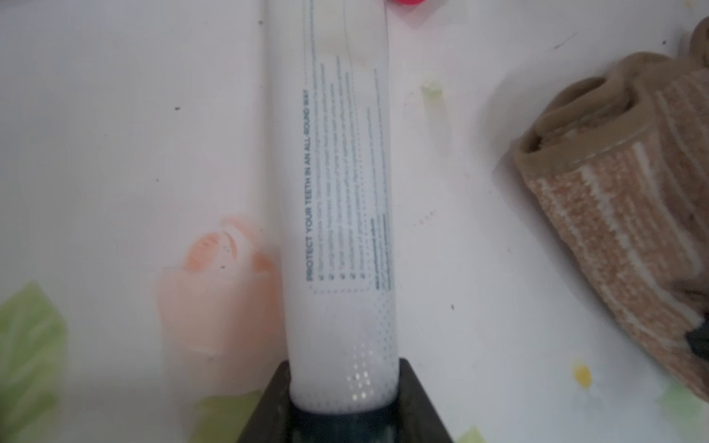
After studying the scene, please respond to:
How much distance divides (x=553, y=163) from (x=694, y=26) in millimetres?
136

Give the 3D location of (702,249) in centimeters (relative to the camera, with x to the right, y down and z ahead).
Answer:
(12.2, 0.9, 11.4)

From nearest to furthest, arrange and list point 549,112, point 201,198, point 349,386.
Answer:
point 349,386
point 201,198
point 549,112

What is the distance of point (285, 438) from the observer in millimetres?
78

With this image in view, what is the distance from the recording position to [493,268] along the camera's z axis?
0.395ft

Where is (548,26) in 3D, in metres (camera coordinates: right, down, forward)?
(0.087, -0.082, 0.139)

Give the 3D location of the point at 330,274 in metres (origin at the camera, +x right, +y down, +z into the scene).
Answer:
(-0.006, 0.013, 0.085)

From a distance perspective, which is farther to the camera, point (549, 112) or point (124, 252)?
point (549, 112)

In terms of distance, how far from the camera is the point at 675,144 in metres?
0.121

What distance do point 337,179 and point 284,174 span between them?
1.6 centimetres

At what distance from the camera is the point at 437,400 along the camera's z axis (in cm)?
10.9

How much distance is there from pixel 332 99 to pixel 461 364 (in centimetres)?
9.4

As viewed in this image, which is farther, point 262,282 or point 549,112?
point 549,112

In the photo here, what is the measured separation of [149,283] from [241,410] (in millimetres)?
44

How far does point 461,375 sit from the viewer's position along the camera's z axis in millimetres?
112

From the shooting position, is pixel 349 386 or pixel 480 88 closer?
pixel 349 386

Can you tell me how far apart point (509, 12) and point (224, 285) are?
0.509 ft

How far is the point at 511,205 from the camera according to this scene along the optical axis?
12.5 centimetres

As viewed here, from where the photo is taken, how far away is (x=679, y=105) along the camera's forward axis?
12.1 centimetres

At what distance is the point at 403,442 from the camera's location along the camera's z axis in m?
0.079

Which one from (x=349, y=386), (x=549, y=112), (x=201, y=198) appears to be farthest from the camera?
(x=549, y=112)

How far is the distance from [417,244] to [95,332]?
0.100 metres

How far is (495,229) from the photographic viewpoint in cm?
12.2
